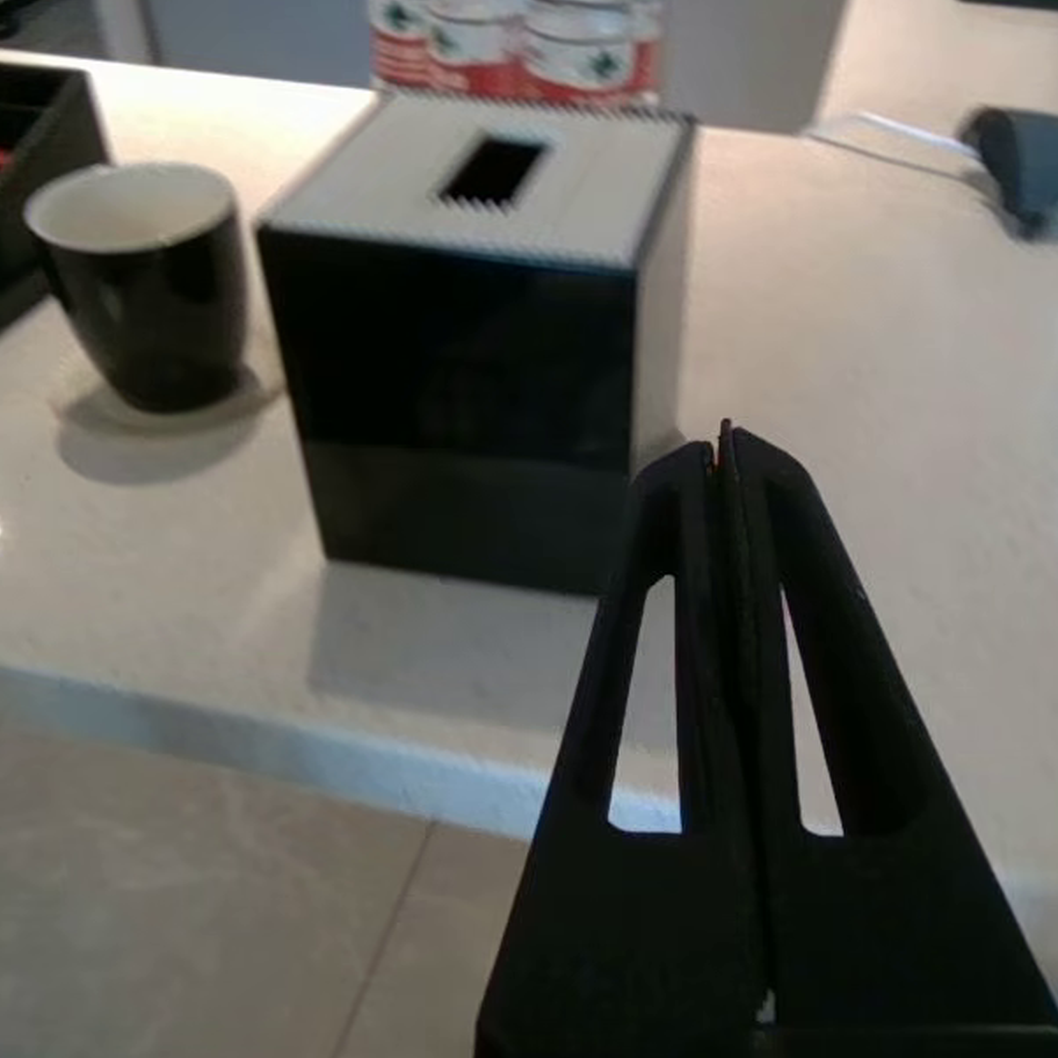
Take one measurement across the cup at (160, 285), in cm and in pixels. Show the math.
Real size ≈ 12.1 cm
Endpoints: (114, 166), (207, 405)
Apparent size = sqrt((207 - 114)^2 + (405 - 166)^2) = 256 px
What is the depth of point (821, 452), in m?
0.510
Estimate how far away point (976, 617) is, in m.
0.433
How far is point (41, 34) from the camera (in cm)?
306.3
